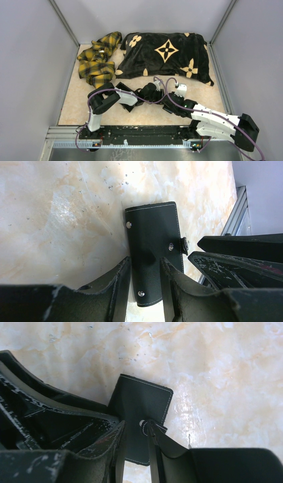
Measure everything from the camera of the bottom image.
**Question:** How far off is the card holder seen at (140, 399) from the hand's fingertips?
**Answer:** Approximately 4 cm.

